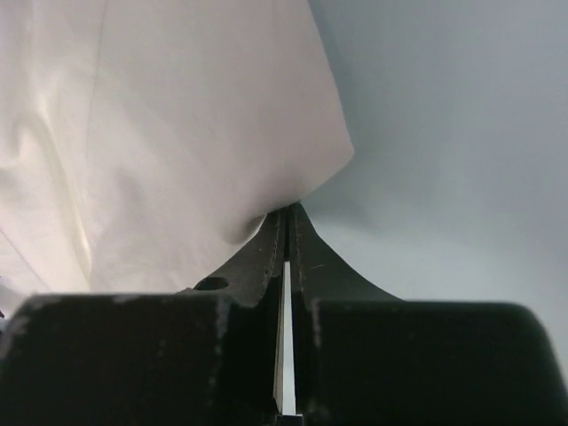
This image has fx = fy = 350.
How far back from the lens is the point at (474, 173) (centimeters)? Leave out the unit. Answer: 10.6
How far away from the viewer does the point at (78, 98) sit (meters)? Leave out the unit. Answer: 0.161
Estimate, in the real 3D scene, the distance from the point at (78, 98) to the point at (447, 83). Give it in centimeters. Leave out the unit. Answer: 15.8
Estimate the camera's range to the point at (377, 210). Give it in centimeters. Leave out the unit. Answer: 12.7
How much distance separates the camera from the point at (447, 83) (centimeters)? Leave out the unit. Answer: 9.4
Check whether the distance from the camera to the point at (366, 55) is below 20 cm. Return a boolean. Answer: True
